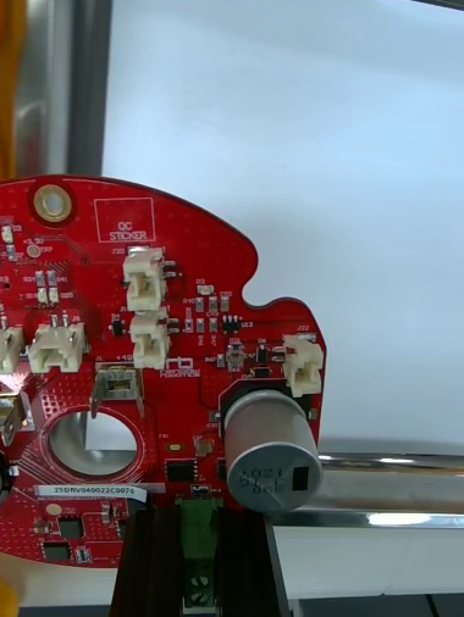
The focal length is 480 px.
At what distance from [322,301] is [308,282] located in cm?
1.3

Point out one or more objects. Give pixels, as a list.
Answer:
- circuit board (104, 321)

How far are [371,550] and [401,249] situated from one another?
0.201 meters

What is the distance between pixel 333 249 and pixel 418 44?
85 millimetres

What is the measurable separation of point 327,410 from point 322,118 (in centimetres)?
14.3

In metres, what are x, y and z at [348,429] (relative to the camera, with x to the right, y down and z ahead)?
(0.062, 0.065, 0.261)

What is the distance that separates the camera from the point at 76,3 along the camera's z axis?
149mm

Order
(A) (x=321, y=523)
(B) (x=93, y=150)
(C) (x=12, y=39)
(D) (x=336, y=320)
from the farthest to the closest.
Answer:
(A) (x=321, y=523)
(D) (x=336, y=320)
(B) (x=93, y=150)
(C) (x=12, y=39)

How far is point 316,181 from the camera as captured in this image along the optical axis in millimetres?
200

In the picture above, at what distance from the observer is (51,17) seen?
0.146 m

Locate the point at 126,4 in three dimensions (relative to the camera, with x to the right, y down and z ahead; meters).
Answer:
(-0.036, -0.105, 0.160)

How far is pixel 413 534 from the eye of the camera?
311mm

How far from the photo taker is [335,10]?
0.174 metres

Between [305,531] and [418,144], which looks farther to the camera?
[305,531]

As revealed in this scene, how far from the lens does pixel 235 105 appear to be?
18.1 centimetres

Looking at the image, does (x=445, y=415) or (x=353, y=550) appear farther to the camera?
(x=353, y=550)

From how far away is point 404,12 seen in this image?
0.179m

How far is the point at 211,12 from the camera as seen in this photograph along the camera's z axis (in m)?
0.166
